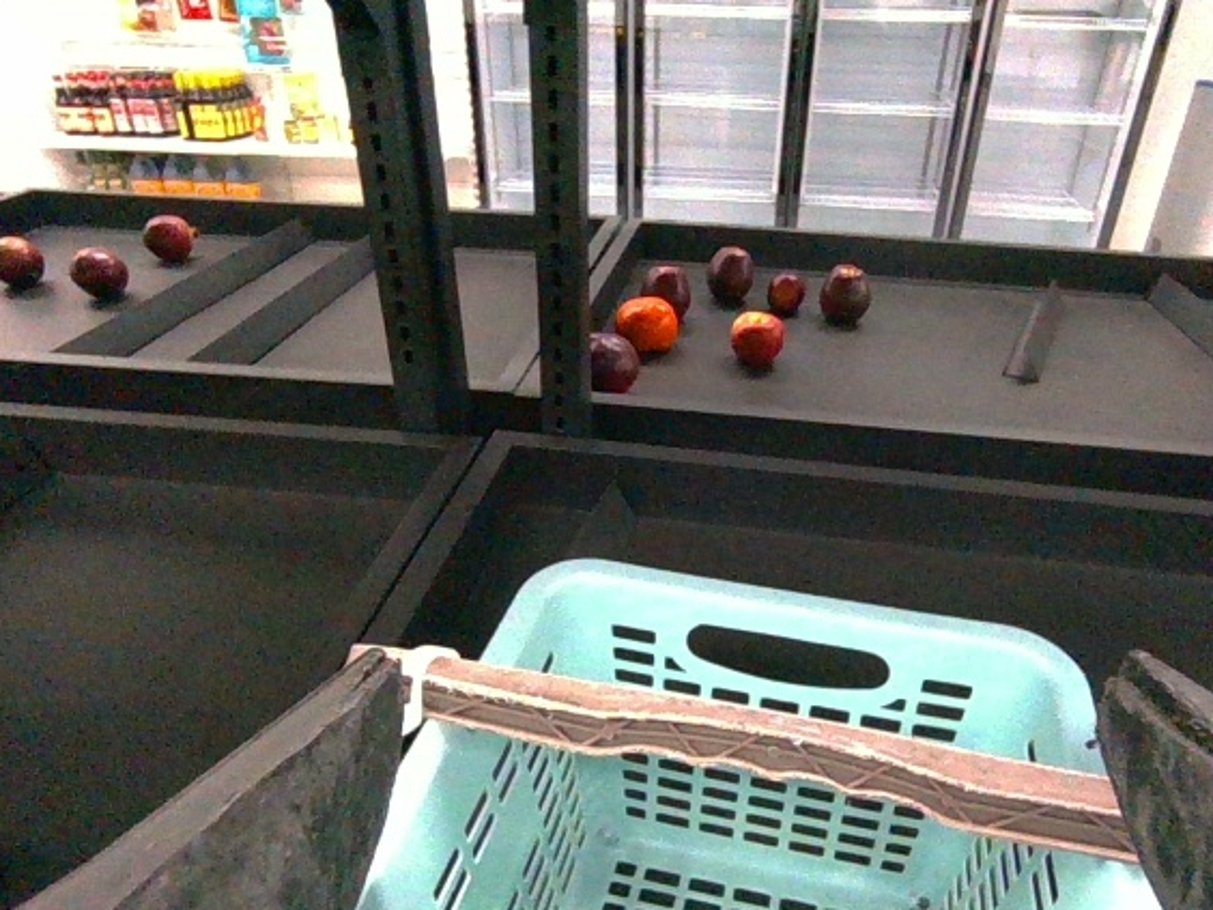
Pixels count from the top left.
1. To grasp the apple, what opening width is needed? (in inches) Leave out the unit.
2.9
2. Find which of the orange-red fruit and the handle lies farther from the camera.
orange-red fruit
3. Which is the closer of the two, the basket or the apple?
basket
